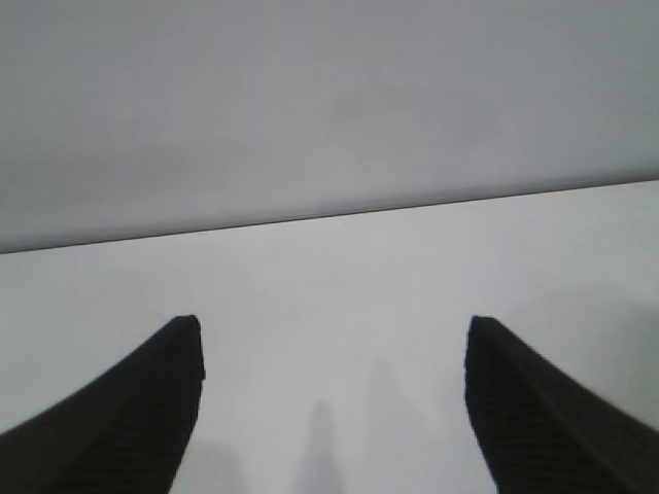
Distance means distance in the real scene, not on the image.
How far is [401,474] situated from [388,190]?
6.78 inches

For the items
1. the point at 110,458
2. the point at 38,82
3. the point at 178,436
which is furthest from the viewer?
the point at 38,82

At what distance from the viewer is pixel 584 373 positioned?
0.31 meters

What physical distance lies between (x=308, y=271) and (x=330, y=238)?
0.03 m

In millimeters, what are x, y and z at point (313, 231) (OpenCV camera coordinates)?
(-14, -1, 337)

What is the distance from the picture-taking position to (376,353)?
0.30 m

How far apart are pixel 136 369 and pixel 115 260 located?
0.23 metres

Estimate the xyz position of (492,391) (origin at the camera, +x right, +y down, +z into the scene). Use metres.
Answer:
(0.031, 0.032, 0.107)

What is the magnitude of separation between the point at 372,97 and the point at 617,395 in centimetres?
22.0

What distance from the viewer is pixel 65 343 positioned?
28.1 cm

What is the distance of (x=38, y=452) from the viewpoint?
69mm

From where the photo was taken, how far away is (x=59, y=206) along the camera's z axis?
0.29m

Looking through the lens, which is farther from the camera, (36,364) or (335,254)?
(335,254)

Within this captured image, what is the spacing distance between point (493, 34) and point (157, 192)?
20.1cm

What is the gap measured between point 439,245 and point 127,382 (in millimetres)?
276

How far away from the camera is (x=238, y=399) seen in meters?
0.28

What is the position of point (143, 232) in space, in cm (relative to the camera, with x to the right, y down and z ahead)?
(-11.8, -0.1, 32.7)

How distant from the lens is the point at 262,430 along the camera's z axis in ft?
0.89

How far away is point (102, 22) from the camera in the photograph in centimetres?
22.1

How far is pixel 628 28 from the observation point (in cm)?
29.0

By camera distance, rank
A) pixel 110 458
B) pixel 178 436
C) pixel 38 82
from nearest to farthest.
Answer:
pixel 110 458 < pixel 178 436 < pixel 38 82

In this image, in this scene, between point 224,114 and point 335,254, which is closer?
point 224,114

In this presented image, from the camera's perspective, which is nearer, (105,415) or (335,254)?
(105,415)
